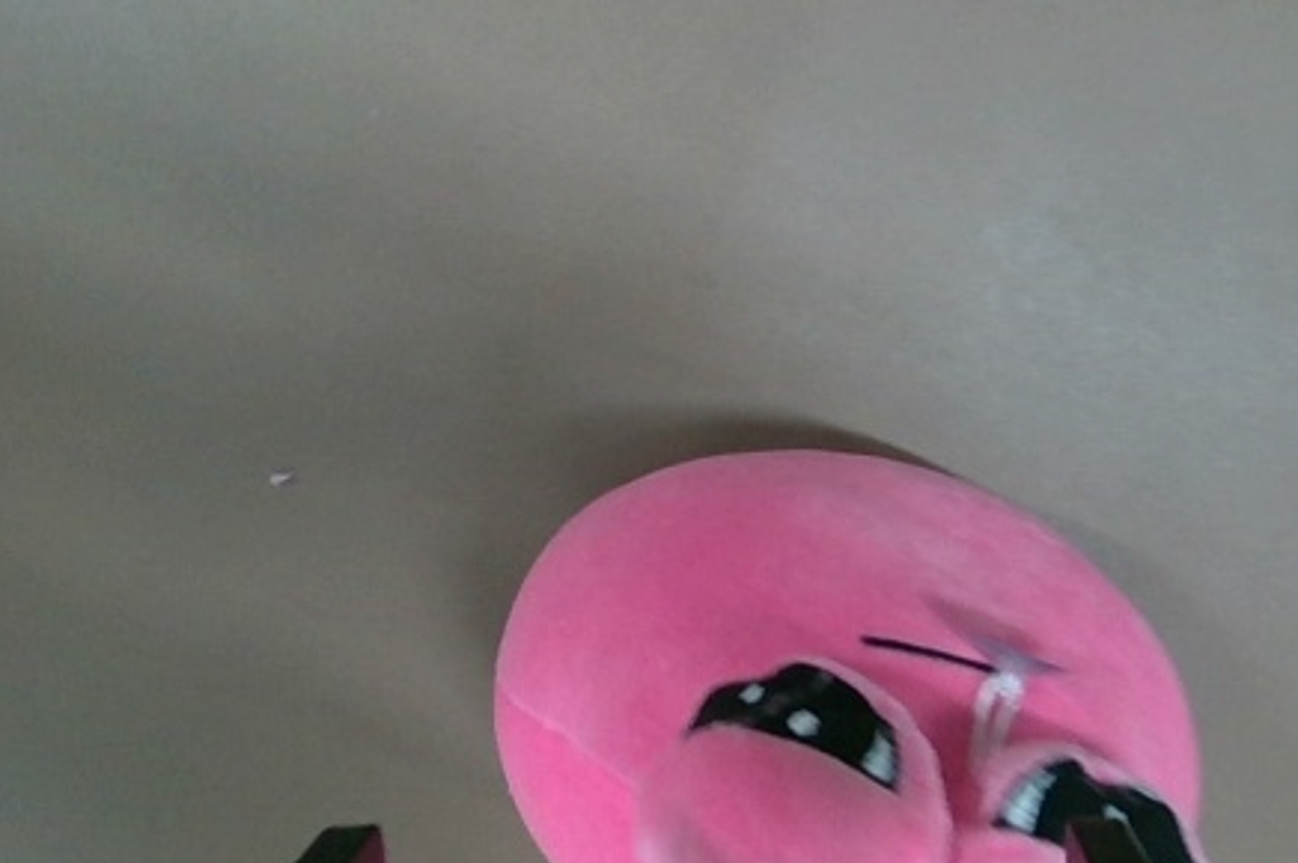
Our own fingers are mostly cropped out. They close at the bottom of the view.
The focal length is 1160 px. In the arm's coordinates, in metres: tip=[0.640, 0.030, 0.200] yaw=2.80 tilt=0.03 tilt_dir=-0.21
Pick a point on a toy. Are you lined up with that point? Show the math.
Toy: pixel (814, 694)
Spot straight below the gripper: (746, 749)
Gap right in the image ≈ 0.011 m
Gap up in the image ≈ 0.005 m
Image right, in the arm's axes = (cos(yaw), sin(yaw)) = (cos(2.80), sin(2.80)) = (-0.942, 0.335)
Image up, in the arm's axes = (-sin(yaw), cos(yaw)) = (-0.335, -0.942)
Move = gap right × image right + gap up × image up = 0.011 × (-0.942, 0.335) + 0.005 × (-0.335, -0.942) = (-0.012, -0.001) m
Goal = tip + move = (0.640, 0.030) + (-0.012, -0.001) = (0.628, 0.029) m
Distance to move = √((-0.012)² + (-0.001)²) = 0.012 m
Lined up (within 0.02 m)? 0.012 < 0.02, so yes
